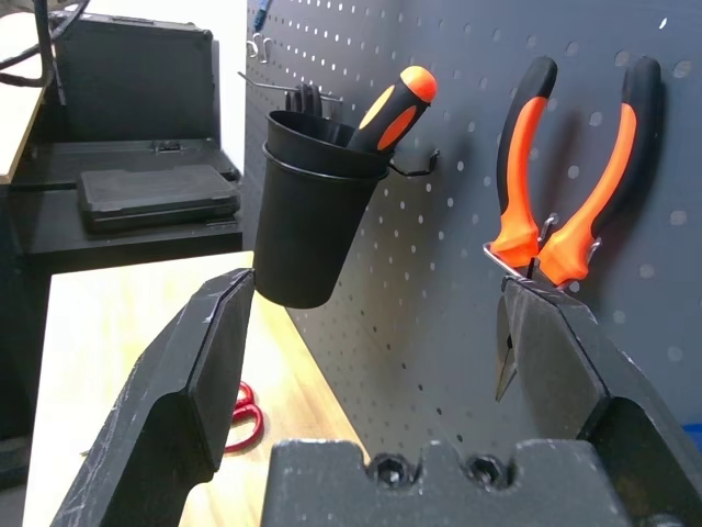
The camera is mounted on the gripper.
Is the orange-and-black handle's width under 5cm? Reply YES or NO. YES
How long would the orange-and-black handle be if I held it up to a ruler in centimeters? 5.3cm
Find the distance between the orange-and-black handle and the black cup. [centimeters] 7.7cm
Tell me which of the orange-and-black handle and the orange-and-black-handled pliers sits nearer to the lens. The orange-and-black-handled pliers
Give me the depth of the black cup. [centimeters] 26.2cm
